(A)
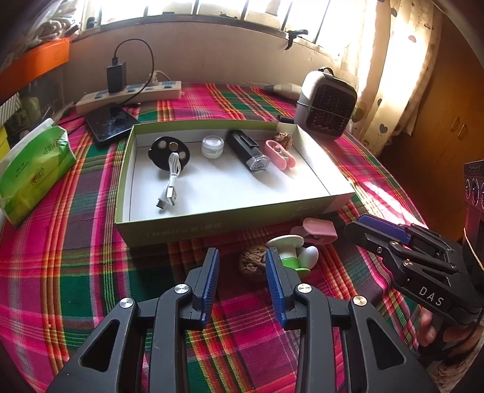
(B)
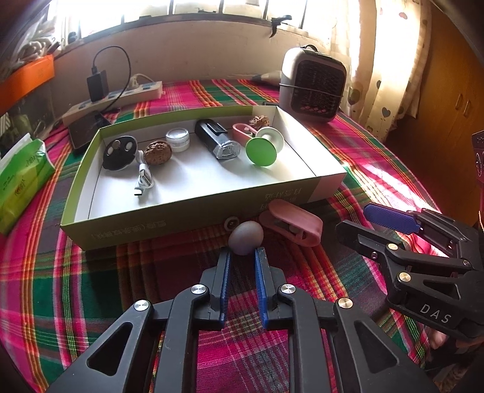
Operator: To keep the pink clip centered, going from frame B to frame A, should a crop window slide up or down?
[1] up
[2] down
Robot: [1]
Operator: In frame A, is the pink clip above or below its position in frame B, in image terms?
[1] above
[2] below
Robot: [1]
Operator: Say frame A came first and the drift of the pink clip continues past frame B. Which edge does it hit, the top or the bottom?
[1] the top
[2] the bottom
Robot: [2]
